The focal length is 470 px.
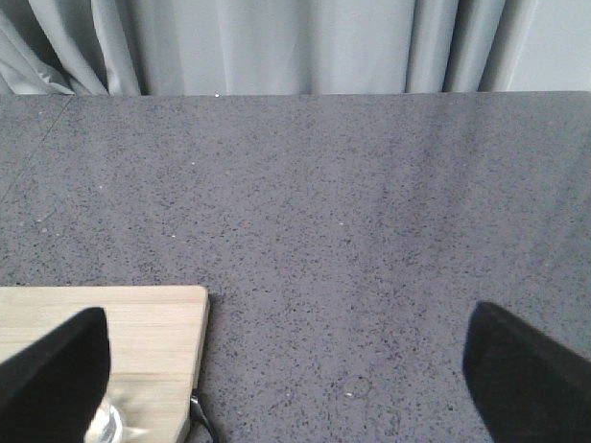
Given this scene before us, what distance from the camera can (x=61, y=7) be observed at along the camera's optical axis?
526mm

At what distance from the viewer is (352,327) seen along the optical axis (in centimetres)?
35.6

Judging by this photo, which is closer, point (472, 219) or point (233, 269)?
point (233, 269)

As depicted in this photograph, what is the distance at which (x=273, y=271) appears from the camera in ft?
1.296

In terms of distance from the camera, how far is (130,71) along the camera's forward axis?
593 mm

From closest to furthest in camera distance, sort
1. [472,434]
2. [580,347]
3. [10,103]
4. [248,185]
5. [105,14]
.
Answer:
[472,434] < [580,347] < [248,185] < [105,14] < [10,103]

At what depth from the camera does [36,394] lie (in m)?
0.085

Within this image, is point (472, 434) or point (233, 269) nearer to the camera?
point (472, 434)

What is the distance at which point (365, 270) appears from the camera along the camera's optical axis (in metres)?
0.395

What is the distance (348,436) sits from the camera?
0.299 metres

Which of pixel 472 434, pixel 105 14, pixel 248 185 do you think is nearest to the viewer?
pixel 472 434

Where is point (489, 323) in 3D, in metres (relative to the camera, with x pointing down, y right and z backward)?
(0.023, 0.043, -0.106)

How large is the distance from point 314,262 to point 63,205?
0.826ft

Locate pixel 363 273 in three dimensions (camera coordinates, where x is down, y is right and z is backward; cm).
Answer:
(4.4, 5.6, -39.3)

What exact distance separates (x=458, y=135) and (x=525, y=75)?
150 mm

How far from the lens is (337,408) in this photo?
12.25 inches

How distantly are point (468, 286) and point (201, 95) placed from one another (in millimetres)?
424

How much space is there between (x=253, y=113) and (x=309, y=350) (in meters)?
0.334

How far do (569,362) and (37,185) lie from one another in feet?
1.658

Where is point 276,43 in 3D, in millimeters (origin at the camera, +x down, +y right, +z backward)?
(-217, -23, -571)

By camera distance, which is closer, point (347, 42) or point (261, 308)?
point (261, 308)

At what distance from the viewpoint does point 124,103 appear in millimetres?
600

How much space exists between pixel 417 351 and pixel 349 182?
19.6cm
